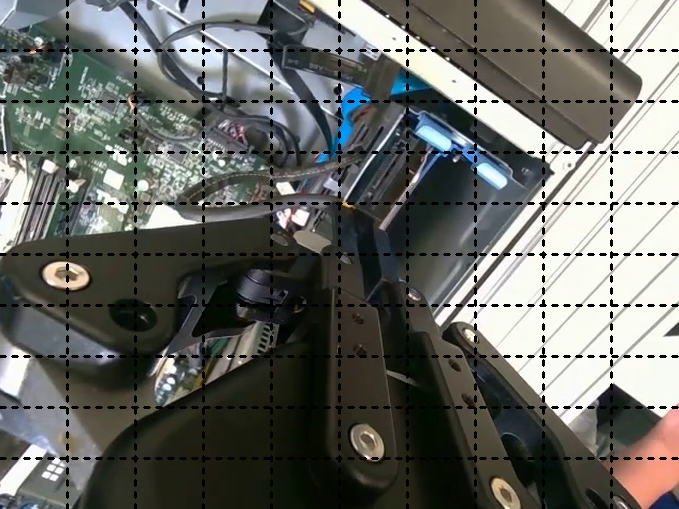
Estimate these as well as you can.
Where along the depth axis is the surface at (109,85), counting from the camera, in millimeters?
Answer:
It's 305 mm away.
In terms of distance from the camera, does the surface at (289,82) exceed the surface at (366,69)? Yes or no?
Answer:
Yes
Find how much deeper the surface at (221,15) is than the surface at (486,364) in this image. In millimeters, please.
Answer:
Roughly 108 mm farther from the camera.
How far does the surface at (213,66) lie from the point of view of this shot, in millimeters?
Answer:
310 mm.
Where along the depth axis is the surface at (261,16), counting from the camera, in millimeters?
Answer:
Approximately 218 mm.
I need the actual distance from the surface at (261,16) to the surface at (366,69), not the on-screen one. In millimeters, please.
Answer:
Best guess: 107 mm.
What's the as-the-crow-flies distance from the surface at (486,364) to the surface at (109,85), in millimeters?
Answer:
~321 mm
